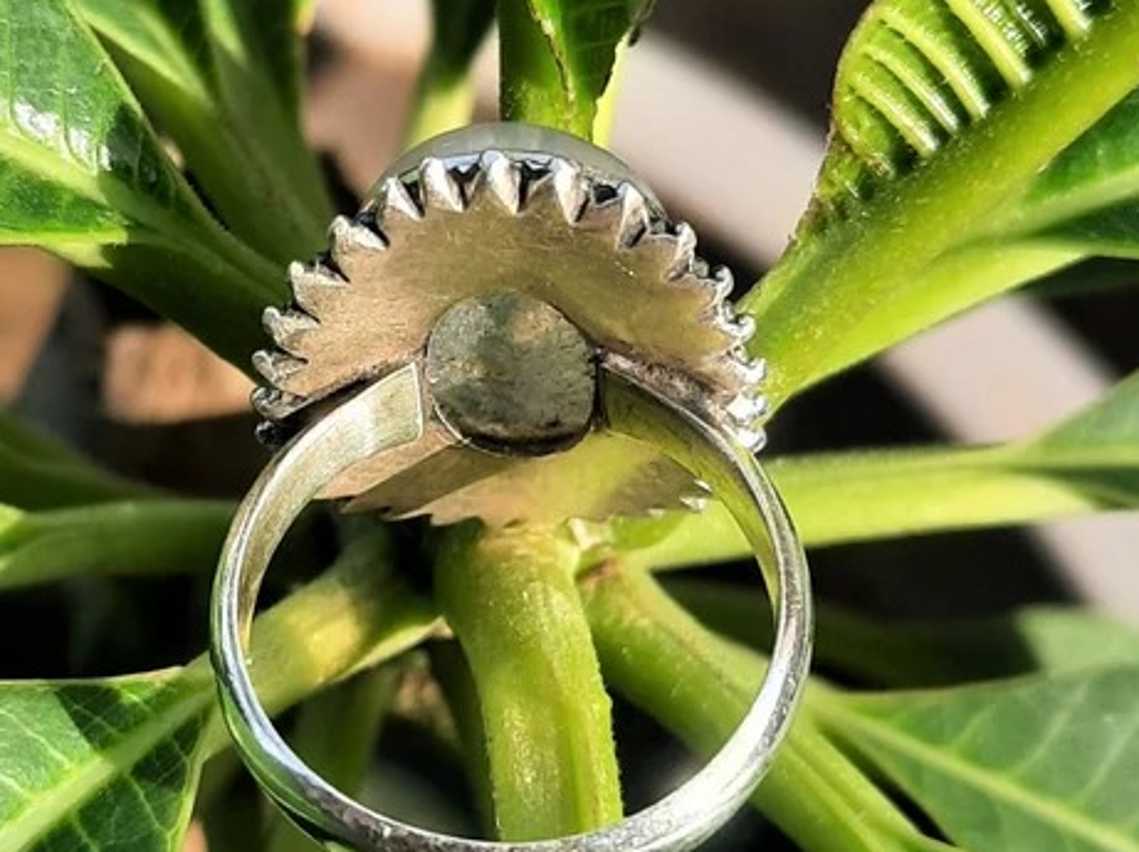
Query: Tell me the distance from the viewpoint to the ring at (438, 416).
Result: approx. 115 millimetres
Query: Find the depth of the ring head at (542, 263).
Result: approx. 105 millimetres
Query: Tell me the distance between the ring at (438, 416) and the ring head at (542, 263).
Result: approx. 11 millimetres
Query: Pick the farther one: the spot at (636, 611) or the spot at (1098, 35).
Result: the spot at (636, 611)
